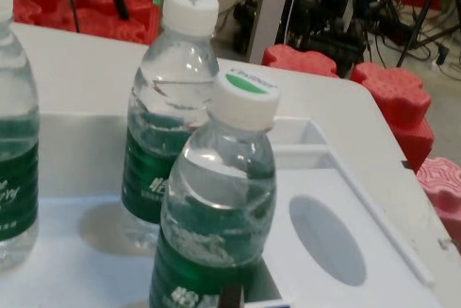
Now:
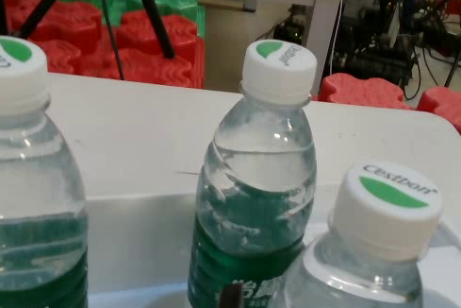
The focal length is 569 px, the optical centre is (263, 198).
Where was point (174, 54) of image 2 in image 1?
[129, 16]
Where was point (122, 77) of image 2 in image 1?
[78, 31]
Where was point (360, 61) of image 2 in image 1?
[315, 43]
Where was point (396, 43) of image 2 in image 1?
[349, 28]
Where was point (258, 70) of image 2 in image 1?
[174, 7]
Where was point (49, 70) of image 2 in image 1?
[10, 23]
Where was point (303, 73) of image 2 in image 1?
[207, 12]
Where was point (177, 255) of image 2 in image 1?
[115, 170]
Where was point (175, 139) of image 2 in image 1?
[123, 86]
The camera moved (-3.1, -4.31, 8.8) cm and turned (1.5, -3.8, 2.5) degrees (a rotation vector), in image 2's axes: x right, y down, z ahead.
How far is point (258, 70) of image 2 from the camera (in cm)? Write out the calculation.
Same point in image 1: (174, 7)
Lens distortion: small
Without the rotation = (174, 7) rotated by (-1.5, 3.8, -2.5) degrees = (205, 28)
Shift in x = 205 - 258 = -53 px
Pixels from centre = 205 - 263 = -58 px
Depth = (focal length * move right - pixels from centre * move ahead) / shift = (569 * (-3.1) - (-58) * 8.8) / (-53) = (-1763.9 - (-510.4)) / (-53) = -1253.5 / (-53) = 23.7 cm
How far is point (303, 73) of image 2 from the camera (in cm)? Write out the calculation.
Same point in image 1: (207, 12)
Lens distortion: small
Without the rotation = (207, 12) rotated by (-1.5, 3.8, -2.5) degrees = (238, 31)
Shift in x = 238 - 303 = -65 px
Pixels from centre = 238 - 263 = -25 px
Depth = (focal length * move right - pixels from centre * move ahead) / shift = (569 * (-3.1) - (-25) * 8.8) / (-65) = (-1763.9 - (-220)) / (-65) = -1543.9 / (-65) = 23.8 cm
